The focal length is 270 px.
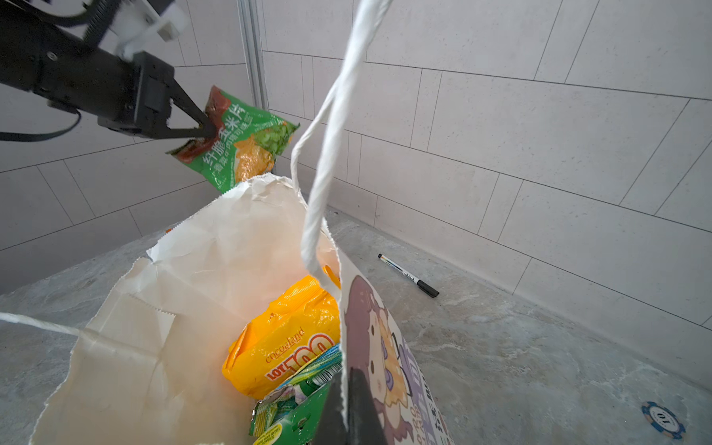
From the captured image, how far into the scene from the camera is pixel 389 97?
1.790 ft

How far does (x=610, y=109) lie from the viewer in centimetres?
36.5

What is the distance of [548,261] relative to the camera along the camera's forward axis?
476mm

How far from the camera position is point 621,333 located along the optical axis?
1.466 ft

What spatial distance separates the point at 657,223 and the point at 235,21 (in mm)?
895

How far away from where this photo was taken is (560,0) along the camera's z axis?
1.174 ft

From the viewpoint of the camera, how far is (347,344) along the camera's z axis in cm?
8.8

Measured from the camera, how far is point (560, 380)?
382 mm

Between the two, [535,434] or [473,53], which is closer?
[535,434]

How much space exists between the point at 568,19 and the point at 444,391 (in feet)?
1.573

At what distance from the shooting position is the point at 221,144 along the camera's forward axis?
35.6 centimetres

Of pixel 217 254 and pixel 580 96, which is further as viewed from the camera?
pixel 580 96

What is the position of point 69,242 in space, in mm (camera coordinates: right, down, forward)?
(-613, 38, 549)

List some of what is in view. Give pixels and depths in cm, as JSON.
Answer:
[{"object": "green packet", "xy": [244, 144], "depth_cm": 35.1}]

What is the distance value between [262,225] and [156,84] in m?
0.189

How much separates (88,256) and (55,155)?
21.3 cm

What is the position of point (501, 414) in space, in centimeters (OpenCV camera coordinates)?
(18.8, 23.2, 33.9)

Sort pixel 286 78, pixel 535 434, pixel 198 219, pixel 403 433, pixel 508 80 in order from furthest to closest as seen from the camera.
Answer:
pixel 286 78 > pixel 508 80 > pixel 535 434 > pixel 198 219 > pixel 403 433
